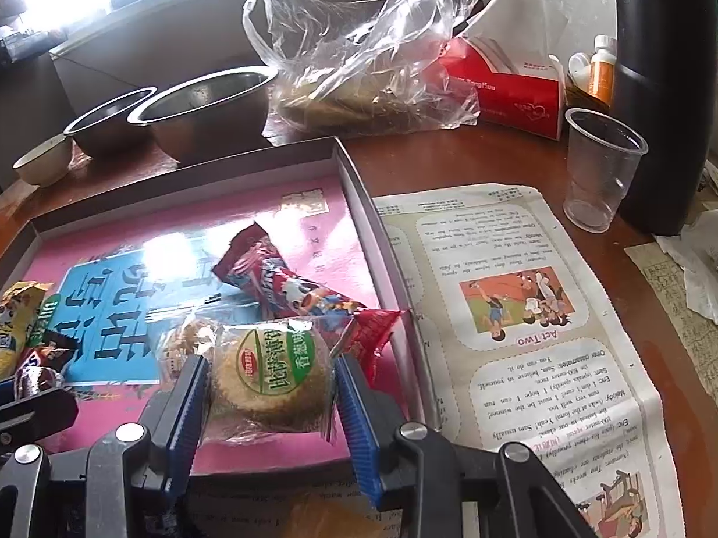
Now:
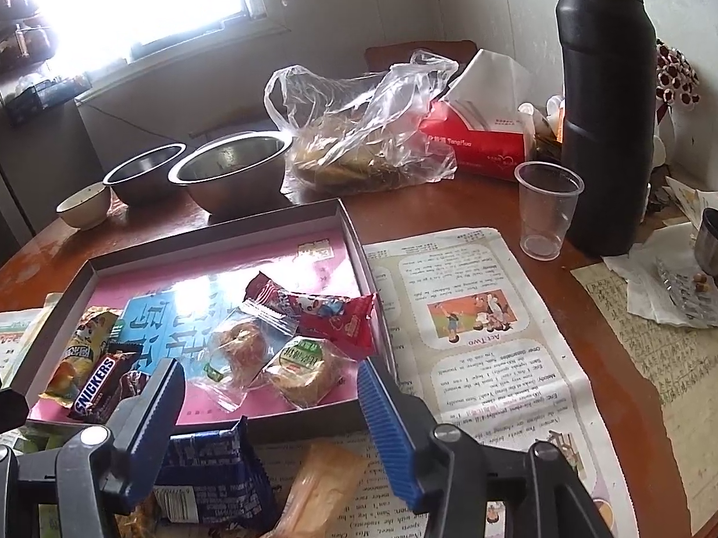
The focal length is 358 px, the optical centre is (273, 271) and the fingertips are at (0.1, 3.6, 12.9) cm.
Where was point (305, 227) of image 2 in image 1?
[292, 173]
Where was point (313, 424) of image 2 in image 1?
[298, 477]
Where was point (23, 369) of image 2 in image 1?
out of view
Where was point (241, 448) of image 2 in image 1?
[179, 525]
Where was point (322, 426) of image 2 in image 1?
[311, 475]
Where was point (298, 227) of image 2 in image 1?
[282, 173]
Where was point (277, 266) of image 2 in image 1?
[254, 222]
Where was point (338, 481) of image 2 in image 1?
out of view
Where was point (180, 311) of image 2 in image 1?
[124, 283]
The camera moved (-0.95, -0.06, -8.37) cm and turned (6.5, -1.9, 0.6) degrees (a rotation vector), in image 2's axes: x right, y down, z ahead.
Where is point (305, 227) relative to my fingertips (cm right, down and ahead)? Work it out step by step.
In image 1: (292, 173)
Lens distortion: too large to triangulate
Estimated depth ~ 36.2 cm
Right of the camera = (x - centre x) * depth / focal length = (305 - 273) * 36.2 / 358 = 3.2 cm
Down from the camera = (y - centre y) * depth / focal length = (227 - 271) * 36.2 / 358 = -4.4 cm
From the fingertips = (right, down, depth) - fingertips = (3.2, -4.4, 36.2) - (0.1, 3.6, 12.9) = (3.1, -8.0, 23.3) cm
Would closing now pinch that exact spot? no
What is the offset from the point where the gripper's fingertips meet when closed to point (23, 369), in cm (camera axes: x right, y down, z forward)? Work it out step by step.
In image 1: out of view, so can't triangulate
Estimated depth ~ 25.6 cm
Right of the camera ~ -22.6 cm
Down from the camera ~ 8.9 cm
From the fingertips = (right, down, depth) - fingertips = (-22.6, 8.9, 25.6) - (0.1, 3.6, 12.9) = (-22.7, 5.3, 12.7) cm
Would closing now pinch that exact spot? no
